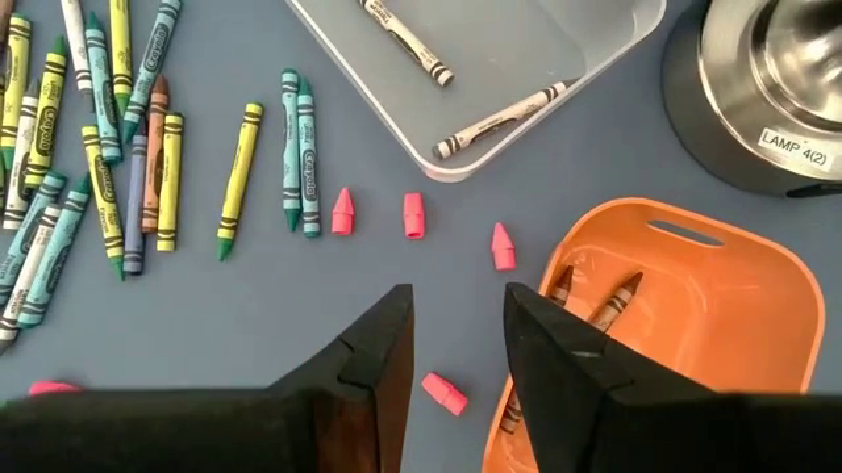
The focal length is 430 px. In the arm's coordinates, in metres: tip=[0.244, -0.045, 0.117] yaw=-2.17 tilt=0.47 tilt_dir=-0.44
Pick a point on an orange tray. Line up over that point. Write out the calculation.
Orange tray: pixel (684, 302)
Spot straight below the gripper: (459, 292)
Offset right in the image ≈ 0.118 m
Offset up in the image ≈ -0.006 m
Image right, in the arm's axes = (cos(yaw), sin(yaw)) = (cos(-2.17), sin(-2.17)) = (-0.564, -0.826)
Image up, in the arm's axes = (-sin(yaw), cos(yaw)) = (0.826, -0.564)
Move = offset right × image right + offset up × image up = 0.118 × (-0.564, -0.826) + (-0.006) × (0.826, -0.564) = (-0.072, -0.094) m
Target = tip + move = (0.244, -0.045) + (-0.072, -0.094) = (0.172, -0.139) m
Distance to move = √((-0.072)² + (-0.094)²) = 0.118 m
Lined up before the move (within 0.02 m)? 0.118 ≥ 0.02, so no
